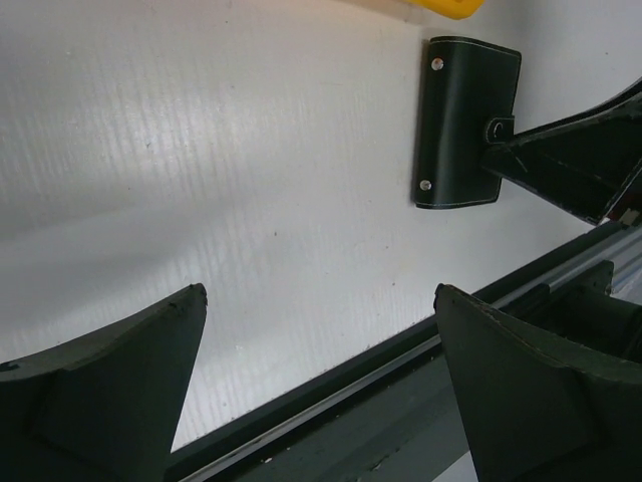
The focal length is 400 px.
Q: Of point (179, 158) and point (110, 442), is the latter farther from the camera?
A: no
Q: Point (45, 250) to point (110, 442), how far? A rough figure will do.
A: approximately 10 centimeters
Q: Depth ordering question: point (45, 250) in front of point (475, 167) relative to the camera?
A: yes
Q: Does point (61, 269) sit beyond the 40 centimeters mark from the camera?
A: no
Q: Between point (475, 167) and point (207, 59), what's the distance? A rough figure will do.
A: approximately 18 centimeters
Q: Estimate, in the real 3D scene, the distance from point (210, 460) to point (61, 269). A rough figure will do.
A: approximately 13 centimeters
Q: Can you tell how far point (210, 460) is from the camera? A rough figure will do.
A: approximately 22 centimeters
Q: What's the depth of point (207, 59) in this frame? A rough figure will do.
A: approximately 17 centimeters
